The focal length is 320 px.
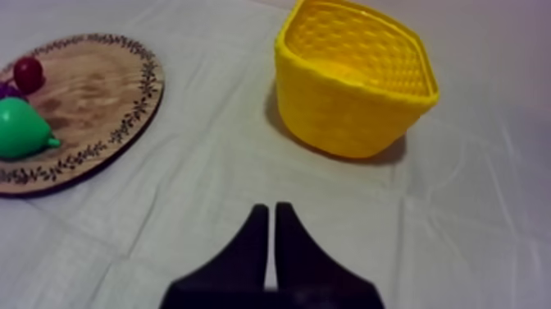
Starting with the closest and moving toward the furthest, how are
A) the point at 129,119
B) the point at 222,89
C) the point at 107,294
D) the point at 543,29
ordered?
the point at 107,294 < the point at 129,119 < the point at 222,89 < the point at 543,29

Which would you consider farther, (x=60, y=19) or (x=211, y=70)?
(x=60, y=19)

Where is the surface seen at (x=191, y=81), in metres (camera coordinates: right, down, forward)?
(-0.120, -0.095, 0.393)

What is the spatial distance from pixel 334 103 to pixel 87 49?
1.239ft

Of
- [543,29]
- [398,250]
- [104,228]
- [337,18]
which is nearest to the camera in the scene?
[104,228]

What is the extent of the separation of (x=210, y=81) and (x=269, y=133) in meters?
0.114

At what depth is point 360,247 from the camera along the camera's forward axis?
290 millimetres

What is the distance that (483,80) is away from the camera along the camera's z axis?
0.588 metres

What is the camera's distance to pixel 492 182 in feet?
1.298

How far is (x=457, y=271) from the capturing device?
29.0 cm

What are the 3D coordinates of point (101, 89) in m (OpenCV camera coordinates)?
(-0.235, -0.085, 0.354)

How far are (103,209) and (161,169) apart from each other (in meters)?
0.071

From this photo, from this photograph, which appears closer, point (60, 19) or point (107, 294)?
point (107, 294)

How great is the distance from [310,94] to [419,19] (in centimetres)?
40.3

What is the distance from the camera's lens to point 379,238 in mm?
301

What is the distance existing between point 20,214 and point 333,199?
320mm

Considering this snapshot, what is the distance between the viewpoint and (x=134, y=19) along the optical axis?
0.479 metres

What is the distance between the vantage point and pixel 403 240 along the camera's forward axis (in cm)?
30.4

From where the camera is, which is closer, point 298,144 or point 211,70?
point 298,144

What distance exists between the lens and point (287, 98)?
32.4 centimetres

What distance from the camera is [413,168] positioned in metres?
0.376

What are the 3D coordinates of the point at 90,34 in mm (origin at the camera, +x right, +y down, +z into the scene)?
(-313, -195, 418)

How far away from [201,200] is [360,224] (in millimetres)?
157
